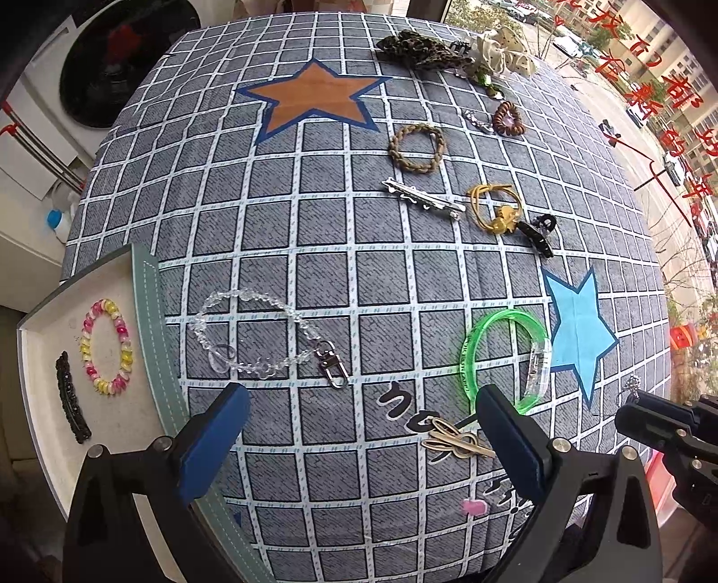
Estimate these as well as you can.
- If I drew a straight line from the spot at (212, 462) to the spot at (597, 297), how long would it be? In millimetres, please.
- 327 millimeters.
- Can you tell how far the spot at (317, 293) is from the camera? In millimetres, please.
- 179 millimeters.
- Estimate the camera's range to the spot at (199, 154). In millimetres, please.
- 190 millimeters.
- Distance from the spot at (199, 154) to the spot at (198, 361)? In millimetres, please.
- 180 millimeters.
